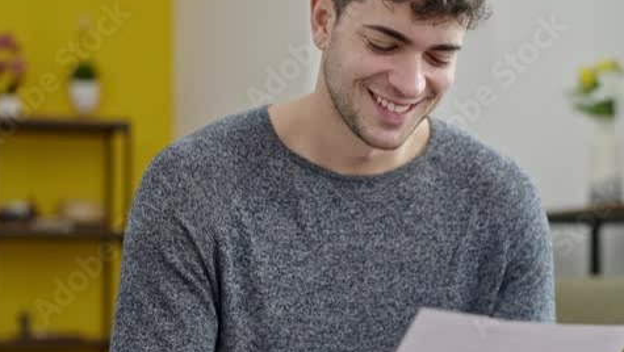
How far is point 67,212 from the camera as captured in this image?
18.6ft

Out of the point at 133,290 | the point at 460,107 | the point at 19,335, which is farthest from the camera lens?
the point at 19,335

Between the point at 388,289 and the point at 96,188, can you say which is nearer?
the point at 388,289

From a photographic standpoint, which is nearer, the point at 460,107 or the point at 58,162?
the point at 460,107

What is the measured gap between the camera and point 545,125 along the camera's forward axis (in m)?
4.83

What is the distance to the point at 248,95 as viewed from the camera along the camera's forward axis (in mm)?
5056

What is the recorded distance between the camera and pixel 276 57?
15.9ft

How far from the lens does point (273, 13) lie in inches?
193

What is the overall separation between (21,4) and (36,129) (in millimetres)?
541

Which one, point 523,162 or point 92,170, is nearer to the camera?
point 523,162

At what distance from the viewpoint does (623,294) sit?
3.07 m

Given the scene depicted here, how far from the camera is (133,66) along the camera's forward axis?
6.01m

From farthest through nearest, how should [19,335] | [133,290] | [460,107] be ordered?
[19,335] > [460,107] > [133,290]

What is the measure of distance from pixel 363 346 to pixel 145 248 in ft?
0.95

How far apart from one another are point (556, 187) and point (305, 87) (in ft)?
3.22

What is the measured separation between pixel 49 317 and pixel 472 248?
429cm

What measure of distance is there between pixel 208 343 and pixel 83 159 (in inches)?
175

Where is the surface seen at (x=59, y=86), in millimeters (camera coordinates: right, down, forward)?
(-1045, -372, 5843)

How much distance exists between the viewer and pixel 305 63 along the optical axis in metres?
4.61

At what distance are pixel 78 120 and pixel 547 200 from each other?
194cm

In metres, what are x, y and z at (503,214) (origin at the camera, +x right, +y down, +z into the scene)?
(0.24, 0.05, 1.74)

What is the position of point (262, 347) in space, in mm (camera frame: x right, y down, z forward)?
(-59, 201, 1624)

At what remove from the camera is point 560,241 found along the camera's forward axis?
4.87m
